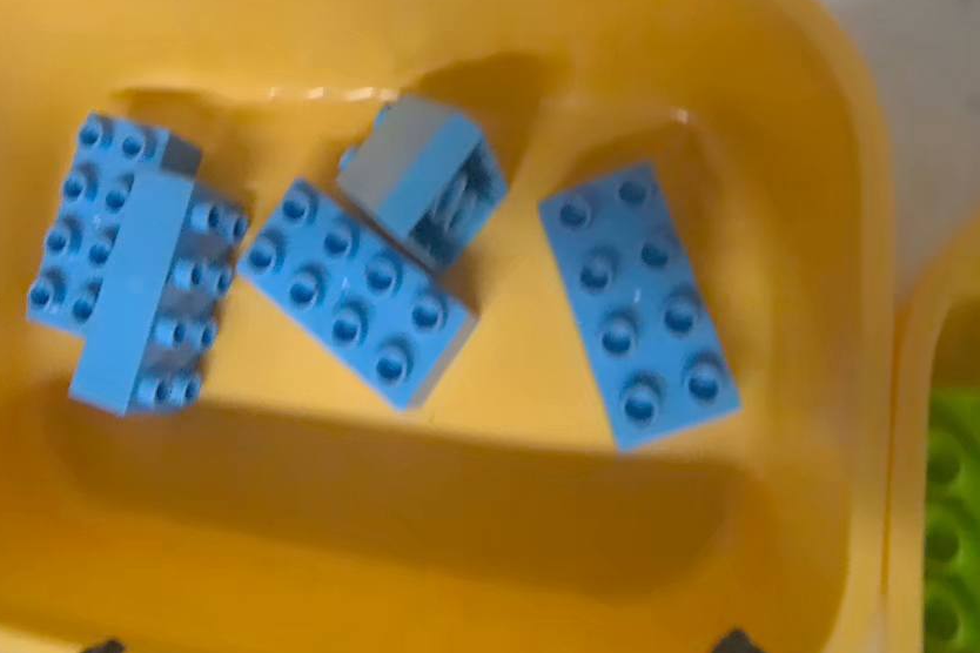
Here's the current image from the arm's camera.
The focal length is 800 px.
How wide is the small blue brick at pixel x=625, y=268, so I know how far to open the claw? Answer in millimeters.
31 mm

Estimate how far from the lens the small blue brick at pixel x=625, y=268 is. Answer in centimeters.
20.5 cm

